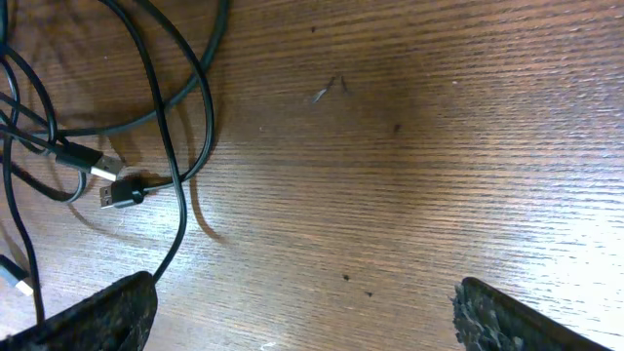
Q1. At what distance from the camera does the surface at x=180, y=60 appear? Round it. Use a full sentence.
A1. The surface at x=180, y=60 lies at roughly 15 centimeters from the camera.

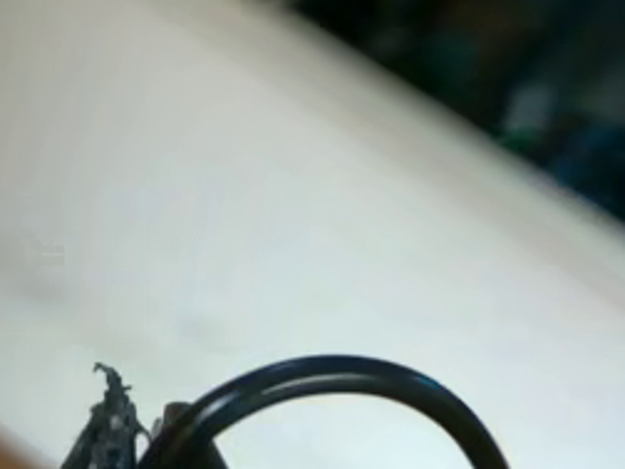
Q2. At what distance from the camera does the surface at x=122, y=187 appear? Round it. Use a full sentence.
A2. The surface at x=122, y=187 lies at roughly 57 centimeters from the camera.

